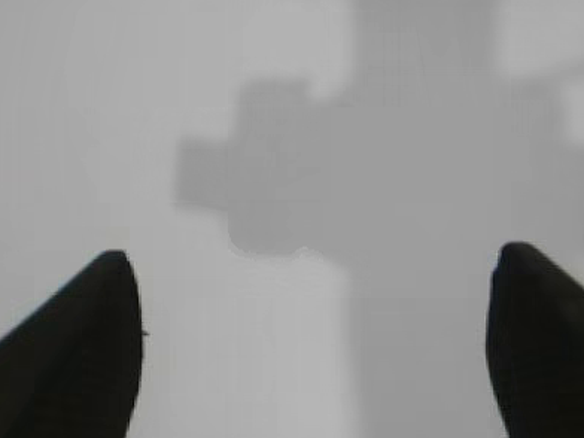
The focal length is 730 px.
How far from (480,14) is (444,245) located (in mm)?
78

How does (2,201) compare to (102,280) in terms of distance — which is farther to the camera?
(2,201)

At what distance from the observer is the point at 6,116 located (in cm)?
26.8

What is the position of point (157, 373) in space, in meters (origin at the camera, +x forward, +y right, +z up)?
(0.260, -0.046, -0.052)

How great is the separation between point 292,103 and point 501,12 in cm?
7.7

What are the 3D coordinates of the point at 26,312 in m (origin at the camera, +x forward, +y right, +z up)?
(0.268, -0.093, -0.032)

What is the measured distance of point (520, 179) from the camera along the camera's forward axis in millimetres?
237

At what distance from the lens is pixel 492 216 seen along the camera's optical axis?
0.239 metres

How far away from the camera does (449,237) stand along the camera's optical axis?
24.2 cm

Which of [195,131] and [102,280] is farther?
[195,131]

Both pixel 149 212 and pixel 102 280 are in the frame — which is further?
pixel 149 212

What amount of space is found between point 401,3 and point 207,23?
2.68 inches

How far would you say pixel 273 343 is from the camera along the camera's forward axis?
0.830 feet

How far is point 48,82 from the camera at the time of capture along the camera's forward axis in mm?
265

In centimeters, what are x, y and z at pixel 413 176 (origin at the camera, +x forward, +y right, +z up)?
(24.3, 4.1, 1.4)

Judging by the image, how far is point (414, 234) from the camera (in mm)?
244

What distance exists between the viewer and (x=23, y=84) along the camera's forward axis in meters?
0.266

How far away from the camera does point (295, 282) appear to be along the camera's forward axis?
25.1 cm

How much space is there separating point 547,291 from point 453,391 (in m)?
0.151

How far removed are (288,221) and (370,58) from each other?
0.204ft

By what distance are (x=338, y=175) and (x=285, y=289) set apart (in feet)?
0.141
